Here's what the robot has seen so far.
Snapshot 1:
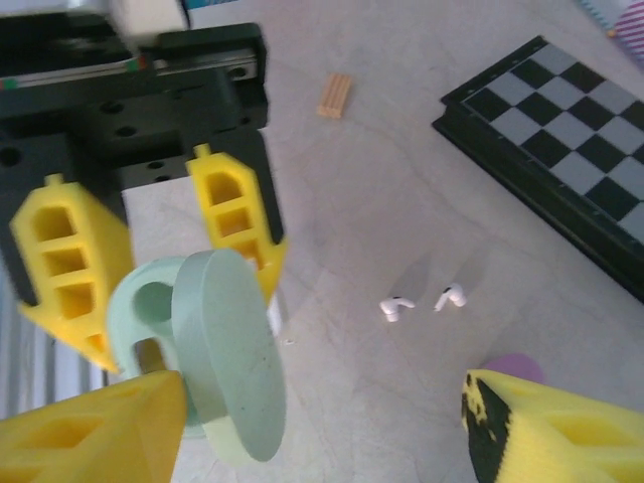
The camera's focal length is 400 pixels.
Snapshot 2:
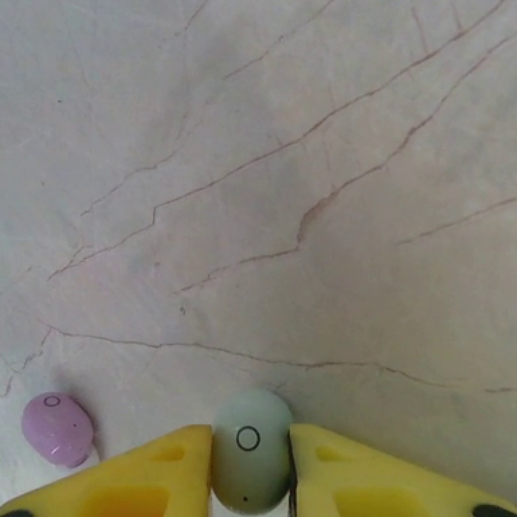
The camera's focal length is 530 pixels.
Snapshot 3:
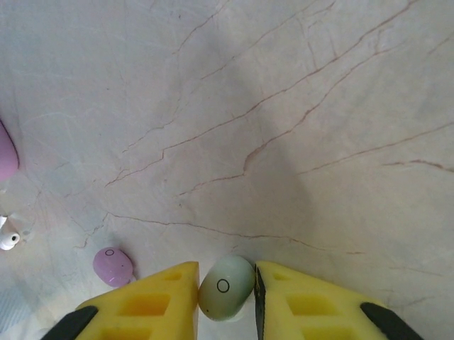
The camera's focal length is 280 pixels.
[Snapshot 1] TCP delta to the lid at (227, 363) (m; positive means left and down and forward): 0.023, -0.007, 0.002
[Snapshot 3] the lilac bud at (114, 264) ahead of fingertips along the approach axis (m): 0.034
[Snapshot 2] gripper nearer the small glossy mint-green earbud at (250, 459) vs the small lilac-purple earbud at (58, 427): small glossy mint-green earbud
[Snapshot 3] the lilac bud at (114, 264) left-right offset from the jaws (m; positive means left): 0.055
